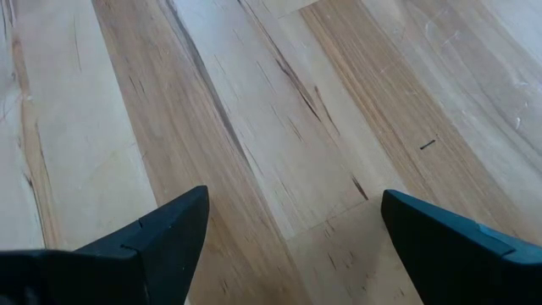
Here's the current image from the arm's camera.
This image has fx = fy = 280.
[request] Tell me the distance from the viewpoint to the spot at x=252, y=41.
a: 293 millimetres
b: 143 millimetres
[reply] b
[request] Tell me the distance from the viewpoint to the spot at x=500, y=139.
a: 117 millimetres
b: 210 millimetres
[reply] a
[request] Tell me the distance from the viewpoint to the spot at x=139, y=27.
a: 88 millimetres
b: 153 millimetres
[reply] b
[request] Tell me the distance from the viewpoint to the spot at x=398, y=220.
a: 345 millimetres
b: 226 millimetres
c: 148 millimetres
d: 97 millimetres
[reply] d
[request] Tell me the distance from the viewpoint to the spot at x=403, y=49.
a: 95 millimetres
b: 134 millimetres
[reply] b
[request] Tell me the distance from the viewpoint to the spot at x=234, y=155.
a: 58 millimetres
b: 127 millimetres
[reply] b
